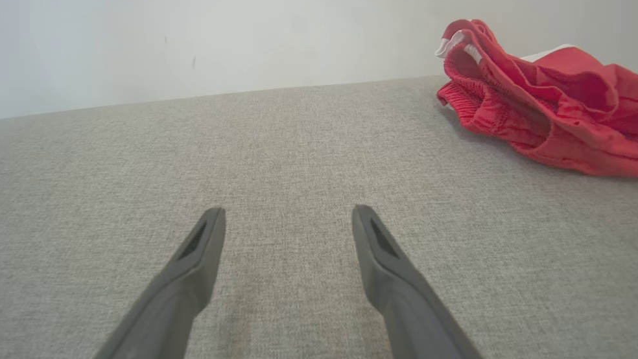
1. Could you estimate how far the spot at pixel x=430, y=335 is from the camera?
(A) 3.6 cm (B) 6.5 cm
(B) 6.5 cm
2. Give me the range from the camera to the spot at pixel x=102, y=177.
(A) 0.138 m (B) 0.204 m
(B) 0.204 m
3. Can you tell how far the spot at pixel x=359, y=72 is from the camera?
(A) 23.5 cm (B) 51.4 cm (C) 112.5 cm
(B) 51.4 cm
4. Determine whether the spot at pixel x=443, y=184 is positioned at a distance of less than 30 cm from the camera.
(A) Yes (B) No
(A) Yes
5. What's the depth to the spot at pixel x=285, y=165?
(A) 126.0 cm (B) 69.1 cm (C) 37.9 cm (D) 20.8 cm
(D) 20.8 cm
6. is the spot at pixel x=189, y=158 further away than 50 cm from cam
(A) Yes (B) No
(B) No
